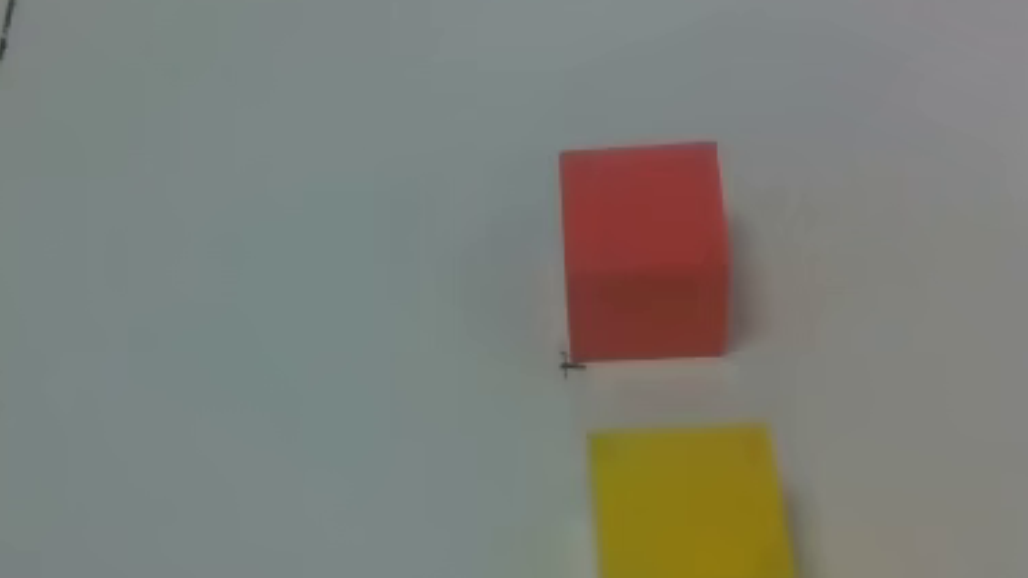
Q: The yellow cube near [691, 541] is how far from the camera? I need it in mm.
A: 359
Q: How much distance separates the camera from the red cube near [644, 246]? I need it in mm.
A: 408
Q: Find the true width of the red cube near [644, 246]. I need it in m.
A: 0.039
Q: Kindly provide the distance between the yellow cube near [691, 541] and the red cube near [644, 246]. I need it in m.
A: 0.082
